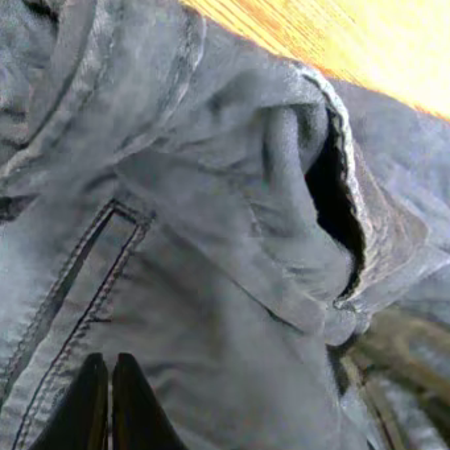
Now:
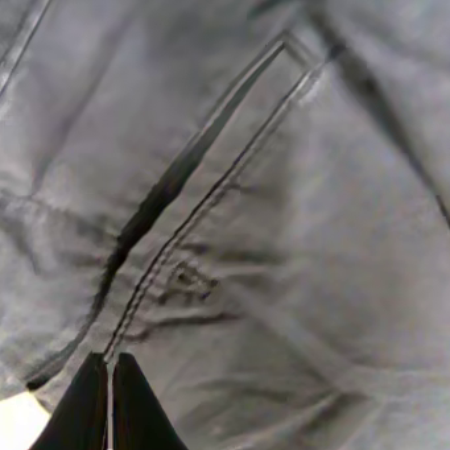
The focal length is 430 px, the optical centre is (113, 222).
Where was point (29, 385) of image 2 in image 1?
out of view
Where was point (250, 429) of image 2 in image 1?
out of view
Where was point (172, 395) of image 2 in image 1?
out of view
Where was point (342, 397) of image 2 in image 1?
out of view
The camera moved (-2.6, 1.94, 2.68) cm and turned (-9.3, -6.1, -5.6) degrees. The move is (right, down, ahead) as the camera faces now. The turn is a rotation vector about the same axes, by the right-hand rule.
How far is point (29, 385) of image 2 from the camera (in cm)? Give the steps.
Match in image 1: out of view, so can't triangulate
Depth by eye ~ 17.0 cm
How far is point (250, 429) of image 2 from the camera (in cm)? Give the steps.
Match in image 1: out of view, so can't triangulate
Depth by eye ~ 17.6 cm
